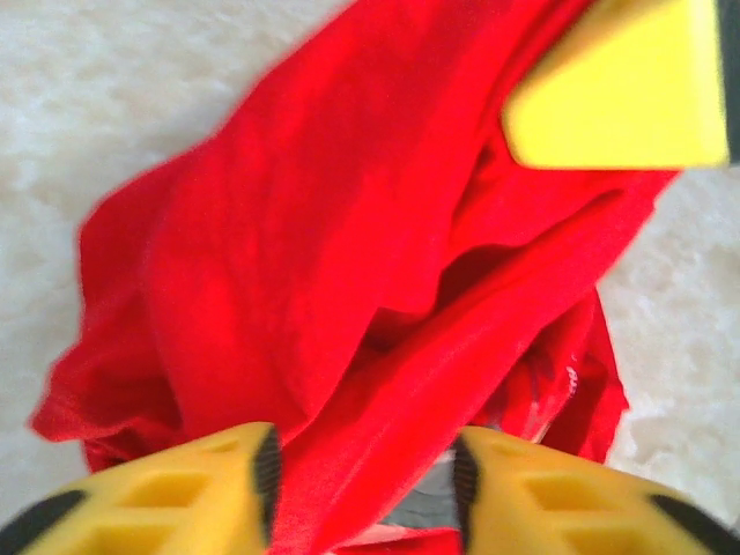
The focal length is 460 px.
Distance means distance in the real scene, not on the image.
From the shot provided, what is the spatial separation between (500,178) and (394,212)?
26 millimetres

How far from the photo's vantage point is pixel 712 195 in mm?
420

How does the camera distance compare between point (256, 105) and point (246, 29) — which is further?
point (246, 29)

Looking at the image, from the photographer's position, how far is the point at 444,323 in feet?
0.429

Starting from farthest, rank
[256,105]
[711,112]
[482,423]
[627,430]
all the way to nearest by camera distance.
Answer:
1. [627,430]
2. [482,423]
3. [256,105]
4. [711,112]

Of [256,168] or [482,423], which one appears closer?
[256,168]

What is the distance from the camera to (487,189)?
0.356ft

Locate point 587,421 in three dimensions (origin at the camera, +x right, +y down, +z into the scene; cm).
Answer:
(13.5, 8.4, 27.0)

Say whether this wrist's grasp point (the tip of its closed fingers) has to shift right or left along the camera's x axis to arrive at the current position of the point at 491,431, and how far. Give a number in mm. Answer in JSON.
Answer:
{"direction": "right", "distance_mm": 24}

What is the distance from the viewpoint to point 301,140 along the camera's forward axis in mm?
122

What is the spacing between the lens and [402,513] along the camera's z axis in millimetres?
231

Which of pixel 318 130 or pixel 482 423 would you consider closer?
pixel 318 130

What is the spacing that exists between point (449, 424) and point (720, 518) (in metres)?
0.282

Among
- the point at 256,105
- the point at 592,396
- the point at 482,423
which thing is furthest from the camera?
the point at 592,396

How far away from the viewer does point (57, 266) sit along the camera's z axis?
0.965 feet

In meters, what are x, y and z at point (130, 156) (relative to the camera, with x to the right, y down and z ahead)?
(-0.172, -0.092, 0.335)

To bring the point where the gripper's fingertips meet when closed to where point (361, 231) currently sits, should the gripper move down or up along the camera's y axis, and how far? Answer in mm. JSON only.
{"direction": "up", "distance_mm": 47}

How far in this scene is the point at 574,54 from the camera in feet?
0.277

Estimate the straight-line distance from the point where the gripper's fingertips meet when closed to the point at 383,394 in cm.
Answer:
3.9

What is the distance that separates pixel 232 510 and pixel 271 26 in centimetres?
44.0

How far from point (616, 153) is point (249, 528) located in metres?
0.097

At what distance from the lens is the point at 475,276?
132 millimetres

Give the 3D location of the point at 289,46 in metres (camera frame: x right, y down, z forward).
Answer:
(-0.065, -0.210, 0.405)

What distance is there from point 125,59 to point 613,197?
1.300 ft

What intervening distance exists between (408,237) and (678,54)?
0.061m

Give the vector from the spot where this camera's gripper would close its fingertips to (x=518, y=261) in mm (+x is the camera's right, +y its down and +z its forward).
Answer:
(43, -40, 32)

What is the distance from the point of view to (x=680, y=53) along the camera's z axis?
76 millimetres
